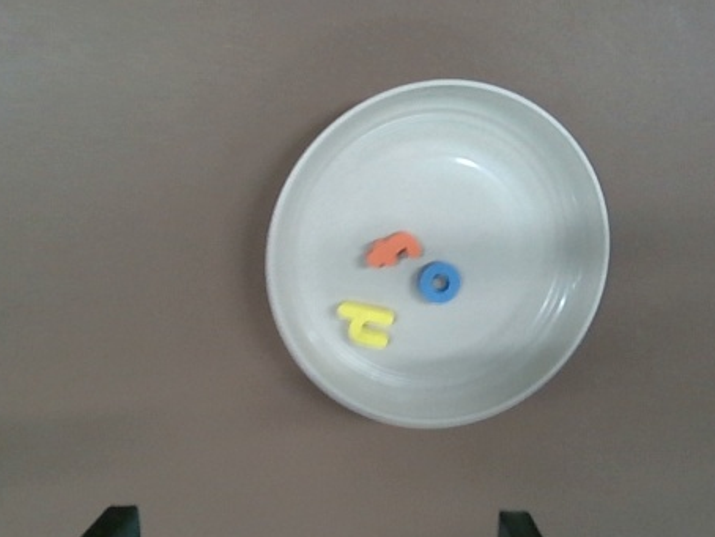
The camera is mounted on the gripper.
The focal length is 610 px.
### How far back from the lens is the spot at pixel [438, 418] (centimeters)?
About 37.3cm.

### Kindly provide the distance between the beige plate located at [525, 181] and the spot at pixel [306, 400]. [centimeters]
About 18.8cm.

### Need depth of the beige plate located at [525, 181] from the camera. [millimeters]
About 360mm.

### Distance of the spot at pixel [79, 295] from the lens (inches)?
About 13.8in.

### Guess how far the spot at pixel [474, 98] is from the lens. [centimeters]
About 33.6cm.

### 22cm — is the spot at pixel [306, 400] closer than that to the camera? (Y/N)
N.

